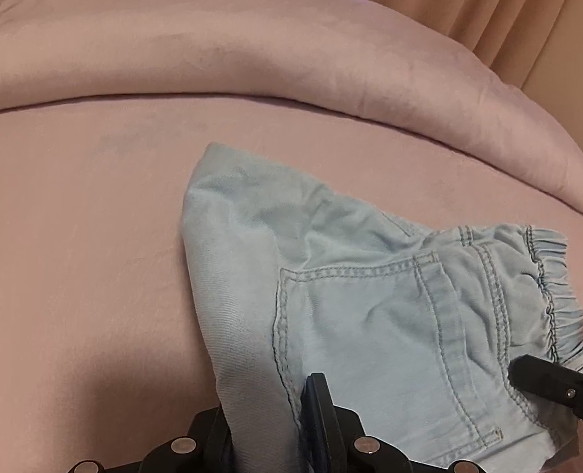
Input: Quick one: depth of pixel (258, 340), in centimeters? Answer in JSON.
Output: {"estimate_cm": 10.6}
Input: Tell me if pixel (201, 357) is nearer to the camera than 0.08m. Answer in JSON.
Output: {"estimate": false}
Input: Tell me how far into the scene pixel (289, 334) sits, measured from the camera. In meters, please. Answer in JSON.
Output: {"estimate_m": 0.119}
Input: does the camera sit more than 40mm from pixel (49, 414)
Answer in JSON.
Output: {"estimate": true}
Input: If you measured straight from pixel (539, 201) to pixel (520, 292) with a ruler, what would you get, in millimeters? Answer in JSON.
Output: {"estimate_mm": 353}
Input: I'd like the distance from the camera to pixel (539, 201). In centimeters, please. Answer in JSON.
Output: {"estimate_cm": 39.1}
